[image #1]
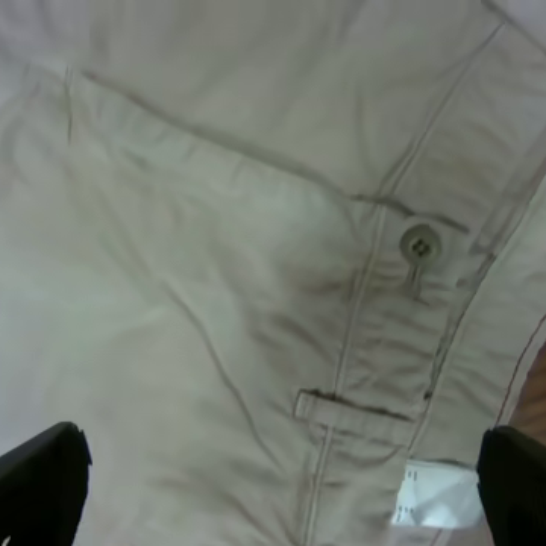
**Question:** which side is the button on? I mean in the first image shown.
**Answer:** right

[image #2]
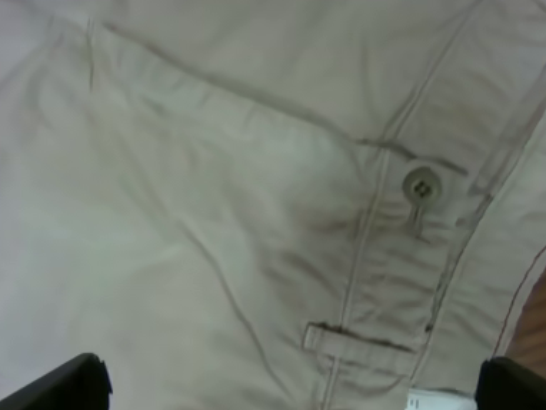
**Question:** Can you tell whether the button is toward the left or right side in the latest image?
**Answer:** right

